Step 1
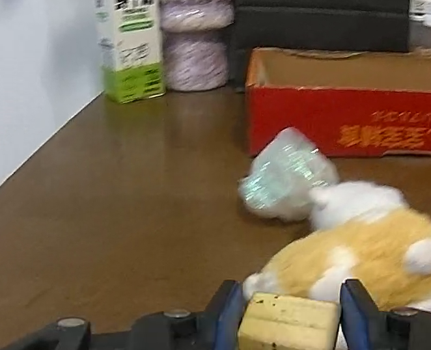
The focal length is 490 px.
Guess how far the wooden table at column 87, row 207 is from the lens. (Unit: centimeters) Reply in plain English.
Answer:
I'd estimate 40.0 centimetres.
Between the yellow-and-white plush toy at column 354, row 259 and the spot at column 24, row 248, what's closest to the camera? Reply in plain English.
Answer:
The yellow-and-white plush toy at column 354, row 259 is the nearer one.
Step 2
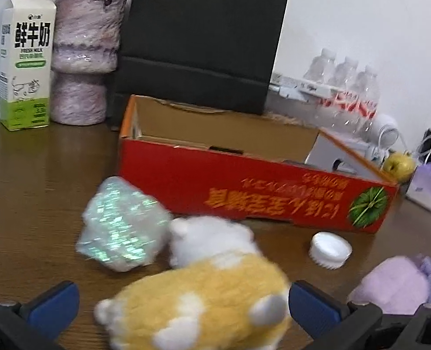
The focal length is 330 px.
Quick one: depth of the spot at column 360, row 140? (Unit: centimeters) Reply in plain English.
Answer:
Maybe 64.6 centimetres.
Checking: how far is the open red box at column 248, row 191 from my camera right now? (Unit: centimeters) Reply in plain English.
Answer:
I'd estimate 32.6 centimetres.
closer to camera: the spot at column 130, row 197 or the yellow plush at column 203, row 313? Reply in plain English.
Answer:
Closer: the yellow plush at column 203, row 313
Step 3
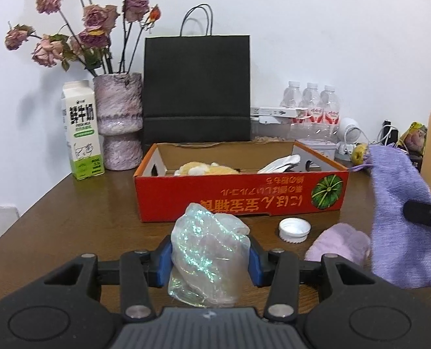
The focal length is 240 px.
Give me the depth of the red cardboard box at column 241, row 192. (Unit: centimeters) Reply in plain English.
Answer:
Its depth is about 33.7 centimetres.
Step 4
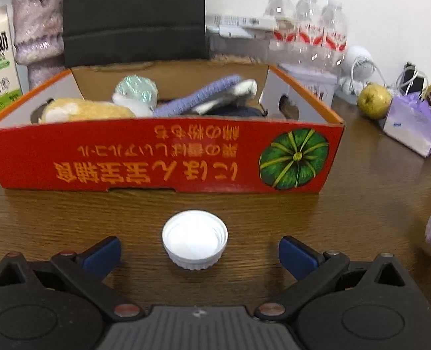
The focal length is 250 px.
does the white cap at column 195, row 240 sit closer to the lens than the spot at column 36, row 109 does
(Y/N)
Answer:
Y
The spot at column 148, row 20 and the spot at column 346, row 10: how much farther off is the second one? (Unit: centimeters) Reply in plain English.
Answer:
Depth difference is 8.2 centimetres.
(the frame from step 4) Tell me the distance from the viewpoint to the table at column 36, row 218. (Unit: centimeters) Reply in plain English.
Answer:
Roughly 16.7 centimetres from the viewpoint.
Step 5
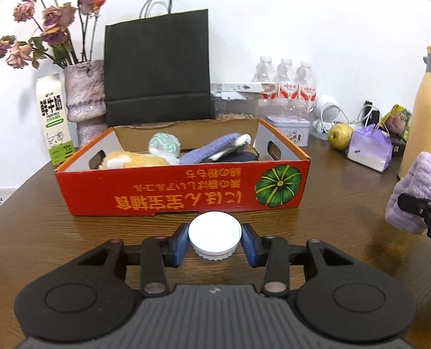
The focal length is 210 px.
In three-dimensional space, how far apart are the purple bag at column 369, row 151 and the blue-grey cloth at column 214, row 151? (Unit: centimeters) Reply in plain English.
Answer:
36.2 centimetres
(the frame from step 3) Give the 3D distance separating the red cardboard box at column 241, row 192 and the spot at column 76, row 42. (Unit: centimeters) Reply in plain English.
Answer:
The distance is about 53.1 centimetres.
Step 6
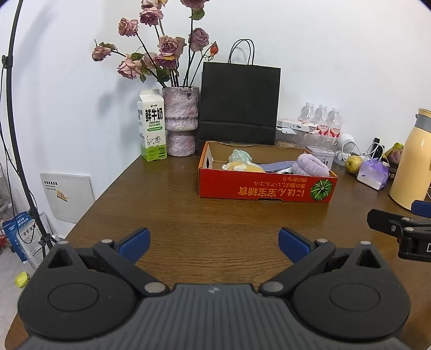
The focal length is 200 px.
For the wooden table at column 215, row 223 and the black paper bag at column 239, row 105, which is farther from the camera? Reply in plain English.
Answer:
The black paper bag is the farther one.
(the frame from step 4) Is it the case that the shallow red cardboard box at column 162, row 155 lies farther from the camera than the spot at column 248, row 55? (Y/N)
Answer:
N
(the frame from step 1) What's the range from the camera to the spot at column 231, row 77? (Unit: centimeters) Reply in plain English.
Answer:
Roughly 75.2 centimetres.
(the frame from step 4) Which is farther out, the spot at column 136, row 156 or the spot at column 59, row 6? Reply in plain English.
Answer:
It would be the spot at column 59, row 6.
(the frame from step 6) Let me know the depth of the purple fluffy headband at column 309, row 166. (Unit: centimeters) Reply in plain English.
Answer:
41.1 centimetres.
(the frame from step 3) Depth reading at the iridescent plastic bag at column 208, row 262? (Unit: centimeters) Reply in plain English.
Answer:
About 12.1 centimetres.
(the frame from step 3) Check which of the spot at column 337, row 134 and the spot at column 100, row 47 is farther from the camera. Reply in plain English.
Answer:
The spot at column 337, row 134 is the farther one.
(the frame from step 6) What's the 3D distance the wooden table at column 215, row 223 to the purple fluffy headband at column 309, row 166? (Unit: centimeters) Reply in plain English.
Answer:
They're about 24.1 centimetres apart.
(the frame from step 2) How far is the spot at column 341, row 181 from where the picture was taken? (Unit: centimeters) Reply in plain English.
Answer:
Maybe 34.1 centimetres.
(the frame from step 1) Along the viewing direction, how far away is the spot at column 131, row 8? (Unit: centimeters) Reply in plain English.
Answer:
Somewhere near 64.4 centimetres.
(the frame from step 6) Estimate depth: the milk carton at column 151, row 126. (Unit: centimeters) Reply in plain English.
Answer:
About 60.1 centimetres from the camera.
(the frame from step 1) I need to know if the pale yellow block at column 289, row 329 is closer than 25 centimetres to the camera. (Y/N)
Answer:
Y
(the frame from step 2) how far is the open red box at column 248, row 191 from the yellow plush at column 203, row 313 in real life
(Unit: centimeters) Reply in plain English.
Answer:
My estimate is 19.0 centimetres.
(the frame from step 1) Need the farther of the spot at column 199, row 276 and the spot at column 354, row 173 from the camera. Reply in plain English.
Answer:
The spot at column 354, row 173.
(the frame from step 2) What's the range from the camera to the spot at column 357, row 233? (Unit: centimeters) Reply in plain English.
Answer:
The depth is 38.1 centimetres.
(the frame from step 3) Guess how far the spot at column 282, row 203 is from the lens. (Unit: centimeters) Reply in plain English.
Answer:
35.2 centimetres, roughly.
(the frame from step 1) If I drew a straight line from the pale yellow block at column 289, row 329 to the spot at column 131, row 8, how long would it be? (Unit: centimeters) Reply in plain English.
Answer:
About 60.1 centimetres apart.
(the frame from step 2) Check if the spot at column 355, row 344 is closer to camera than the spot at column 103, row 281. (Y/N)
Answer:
Y
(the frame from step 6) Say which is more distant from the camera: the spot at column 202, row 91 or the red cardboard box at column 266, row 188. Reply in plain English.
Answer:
The spot at column 202, row 91 is deeper.
